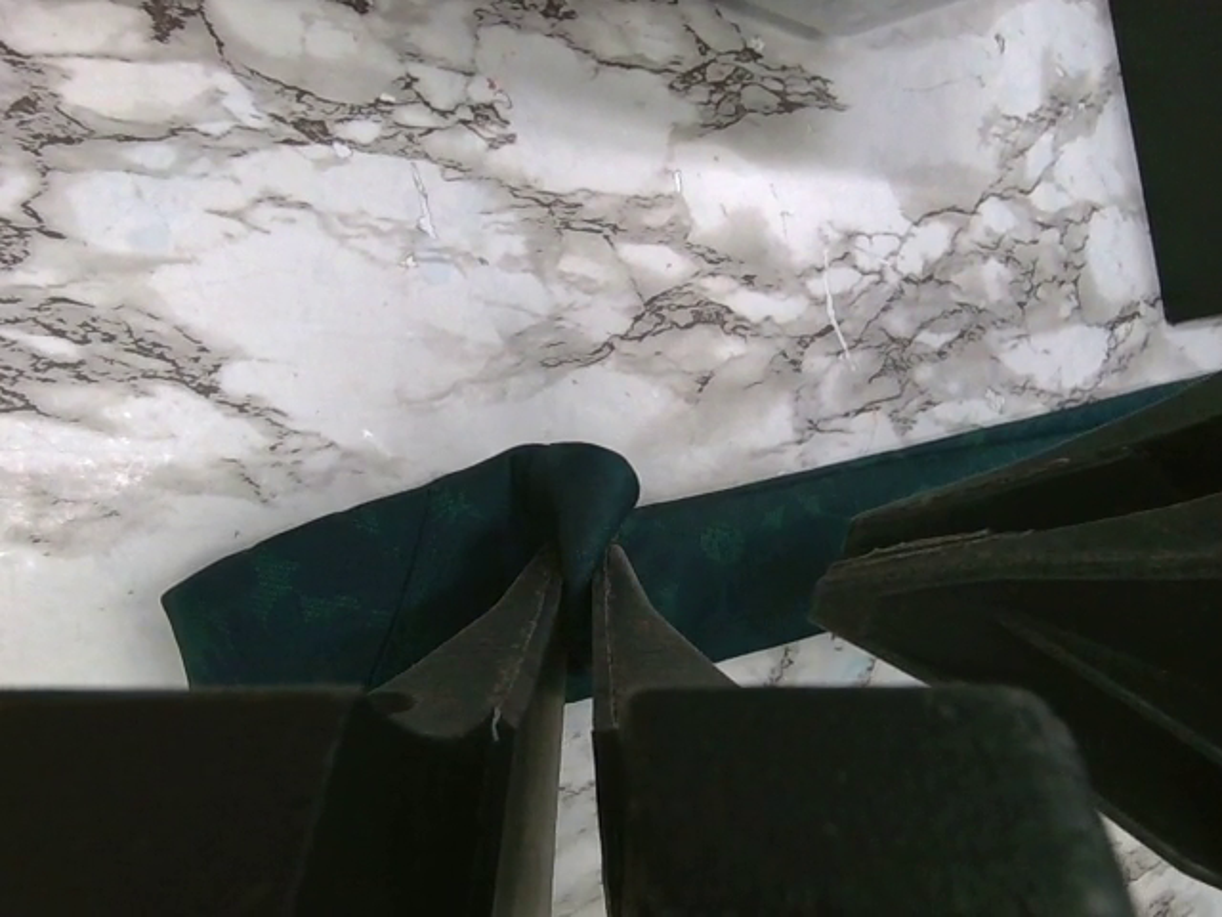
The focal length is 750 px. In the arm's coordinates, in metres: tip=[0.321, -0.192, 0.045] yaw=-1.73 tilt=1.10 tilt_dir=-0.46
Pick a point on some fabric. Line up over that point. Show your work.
Fabric: at (350, 597)
Spot straight below the gripper: (521, 564)
Offset right in the image ≈ -0.040 m
Offset up in the image ≈ -0.006 m
Image right, in the arm's axes = (cos(yaw), sin(yaw)) = (cos(-1.73), sin(-1.73)) = (-0.159, -0.987)
Image up, in the arm's axes = (-sin(yaw), cos(yaw)) = (0.987, -0.159)
Move = offset right * image right + offset up * image up = -0.040 * (-0.159, -0.987) + (-0.006) * (0.987, -0.159) = (0.000, 0.040) m
New position = tip + move = (0.321, -0.192) + (0.000, 0.040) = (0.321, -0.152) m
Length of the move = sqrt(0.000^2 + 0.040^2) = 0.040 m
Lined up before the move (within 0.02 m)? 0.040 >= 0.02, so no
